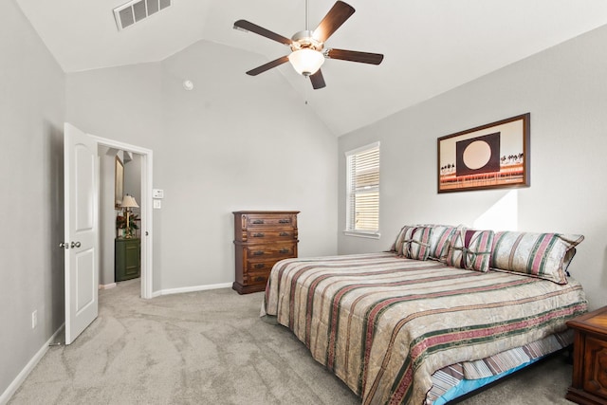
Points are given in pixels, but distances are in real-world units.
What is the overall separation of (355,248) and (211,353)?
315cm

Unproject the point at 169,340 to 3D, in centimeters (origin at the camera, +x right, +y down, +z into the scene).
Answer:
(-120, 123, 274)

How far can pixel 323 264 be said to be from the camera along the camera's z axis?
9.32 feet

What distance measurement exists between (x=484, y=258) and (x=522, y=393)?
100cm

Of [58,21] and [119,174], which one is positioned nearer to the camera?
[58,21]

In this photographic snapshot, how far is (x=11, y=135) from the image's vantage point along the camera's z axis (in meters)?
2.04

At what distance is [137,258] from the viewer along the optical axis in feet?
17.7

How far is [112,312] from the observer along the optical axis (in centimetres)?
347

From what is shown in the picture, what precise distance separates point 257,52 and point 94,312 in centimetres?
420

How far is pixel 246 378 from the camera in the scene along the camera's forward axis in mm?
2100

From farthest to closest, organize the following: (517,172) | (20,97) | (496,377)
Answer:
(517,172) → (20,97) → (496,377)

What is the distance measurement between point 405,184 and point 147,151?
345cm

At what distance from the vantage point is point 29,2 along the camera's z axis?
219 cm

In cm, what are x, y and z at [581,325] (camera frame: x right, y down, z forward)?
(165, 73, 181)

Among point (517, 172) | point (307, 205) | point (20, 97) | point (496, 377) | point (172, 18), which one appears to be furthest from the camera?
point (307, 205)

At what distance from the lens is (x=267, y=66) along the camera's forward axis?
2.89 m

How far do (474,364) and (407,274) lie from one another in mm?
848

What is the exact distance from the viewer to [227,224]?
15.3 feet

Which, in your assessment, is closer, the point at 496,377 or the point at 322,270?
the point at 496,377

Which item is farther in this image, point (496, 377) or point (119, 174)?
point (119, 174)

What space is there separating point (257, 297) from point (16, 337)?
244cm

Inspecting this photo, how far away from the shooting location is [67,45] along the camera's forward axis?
9.04 feet

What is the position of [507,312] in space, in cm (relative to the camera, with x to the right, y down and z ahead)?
(121, 65, 181)
